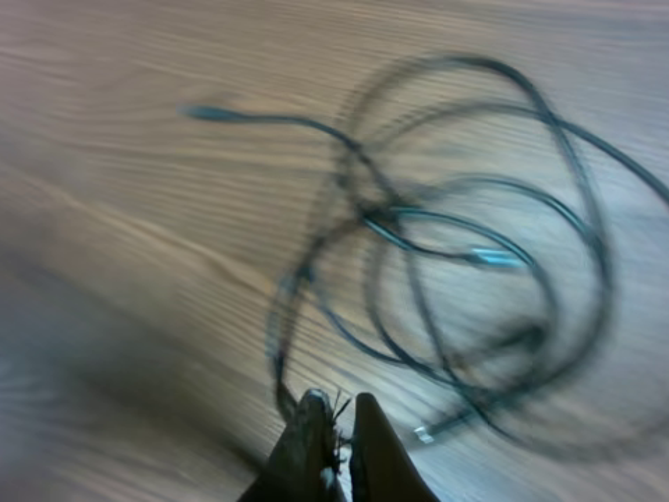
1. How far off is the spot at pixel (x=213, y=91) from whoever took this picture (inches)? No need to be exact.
Seen from the camera, the spot at pixel (x=213, y=91) lies at a depth of 14 inches.
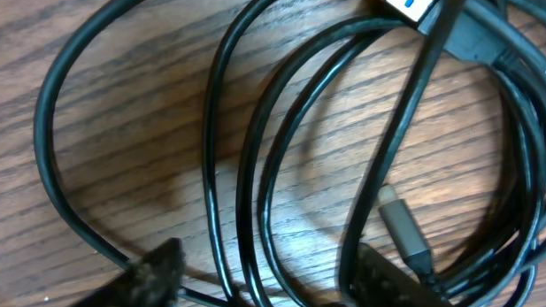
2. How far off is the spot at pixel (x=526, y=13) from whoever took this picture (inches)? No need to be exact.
Seen from the camera, the spot at pixel (x=526, y=13) lies at a depth of 4 inches.
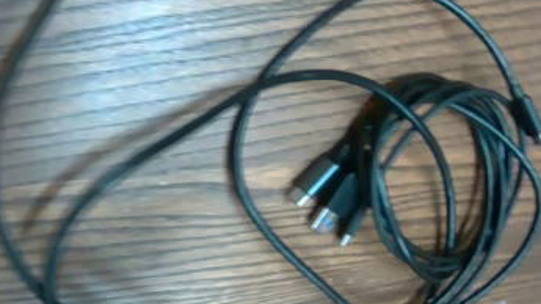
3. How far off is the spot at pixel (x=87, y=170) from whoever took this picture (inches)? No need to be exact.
Seen from the camera, the spot at pixel (x=87, y=170) lies at a depth of 8 inches.
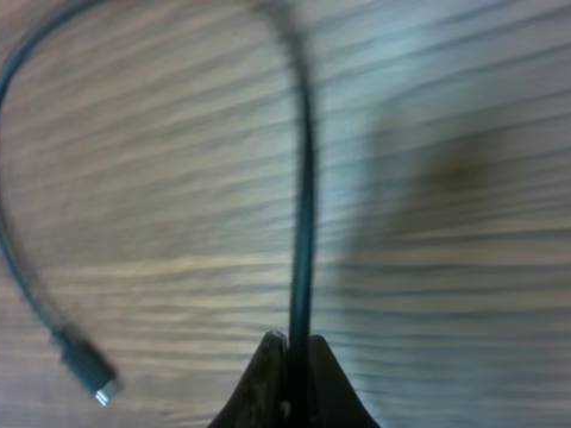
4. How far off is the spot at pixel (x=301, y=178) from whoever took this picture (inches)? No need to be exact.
Seen from the camera, the spot at pixel (x=301, y=178) lies at a depth of 6 inches.
